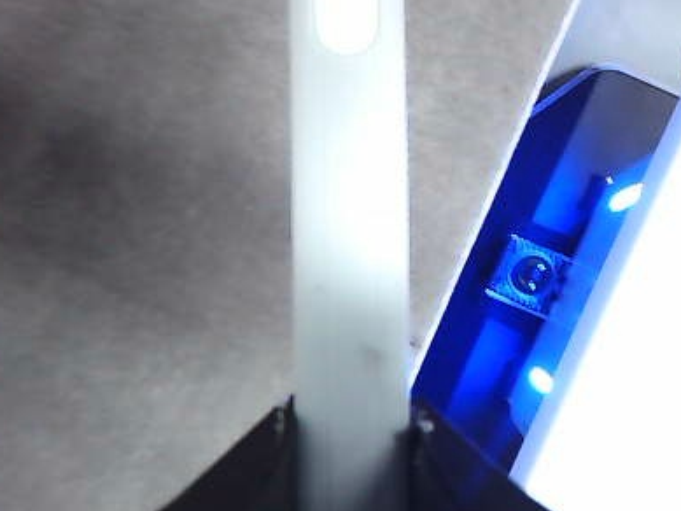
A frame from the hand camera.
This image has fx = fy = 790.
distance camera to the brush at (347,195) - 0.117 metres
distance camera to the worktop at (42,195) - 0.266 metres
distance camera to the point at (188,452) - 0.265 metres
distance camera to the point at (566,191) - 0.896 metres
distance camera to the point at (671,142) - 0.270 metres
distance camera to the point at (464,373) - 0.881 metres
